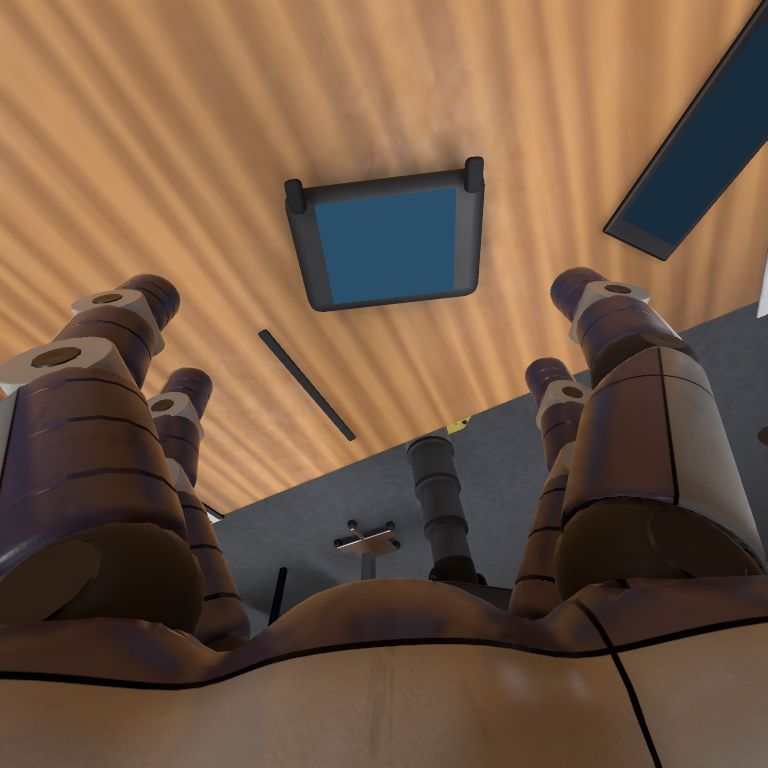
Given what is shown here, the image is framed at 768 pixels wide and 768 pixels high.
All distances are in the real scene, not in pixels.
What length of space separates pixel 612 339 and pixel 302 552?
8.414ft

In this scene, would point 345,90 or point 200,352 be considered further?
point 200,352

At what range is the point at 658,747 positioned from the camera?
0.105ft

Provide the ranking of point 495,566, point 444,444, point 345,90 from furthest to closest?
point 495,566
point 444,444
point 345,90

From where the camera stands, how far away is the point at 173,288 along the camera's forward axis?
0.174 m

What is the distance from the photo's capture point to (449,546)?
2.826 ft

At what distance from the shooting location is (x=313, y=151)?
358 millimetres

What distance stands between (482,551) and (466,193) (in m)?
2.574

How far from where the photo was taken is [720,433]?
7.3cm

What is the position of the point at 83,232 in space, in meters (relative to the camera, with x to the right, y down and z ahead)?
(-0.367, -0.185, 0.395)

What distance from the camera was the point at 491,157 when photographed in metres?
0.368

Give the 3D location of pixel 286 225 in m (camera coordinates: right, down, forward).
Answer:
(-0.120, -0.196, 0.400)

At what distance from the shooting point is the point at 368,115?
1.123 ft

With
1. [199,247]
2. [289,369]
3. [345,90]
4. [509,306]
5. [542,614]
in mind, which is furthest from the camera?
[289,369]

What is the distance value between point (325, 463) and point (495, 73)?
62.2 centimetres

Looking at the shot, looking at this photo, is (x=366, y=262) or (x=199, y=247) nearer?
(x=366, y=262)

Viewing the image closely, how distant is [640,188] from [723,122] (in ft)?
0.283

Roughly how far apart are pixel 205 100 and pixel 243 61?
0.054m

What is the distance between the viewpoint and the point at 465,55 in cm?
31.9

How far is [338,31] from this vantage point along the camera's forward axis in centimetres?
30.6

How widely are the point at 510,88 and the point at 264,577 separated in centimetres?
297.7

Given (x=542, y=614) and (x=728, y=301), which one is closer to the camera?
(x=542, y=614)

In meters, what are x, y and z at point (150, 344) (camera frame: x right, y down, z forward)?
(-0.097, -0.016, 0.134)
